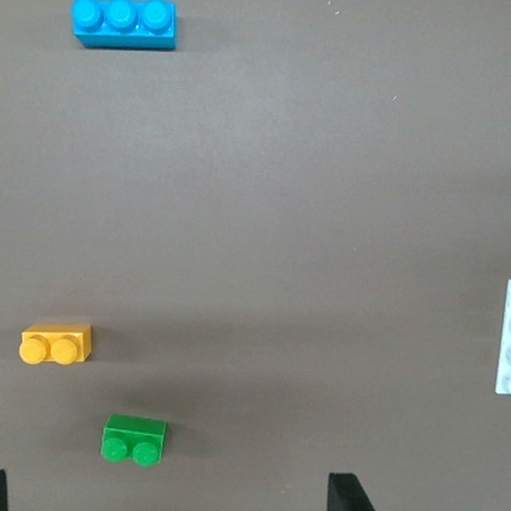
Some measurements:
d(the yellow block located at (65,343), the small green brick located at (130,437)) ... 11.9 cm
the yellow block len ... 6.8 cm
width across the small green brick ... 6.4 cm
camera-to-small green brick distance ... 55.5 cm
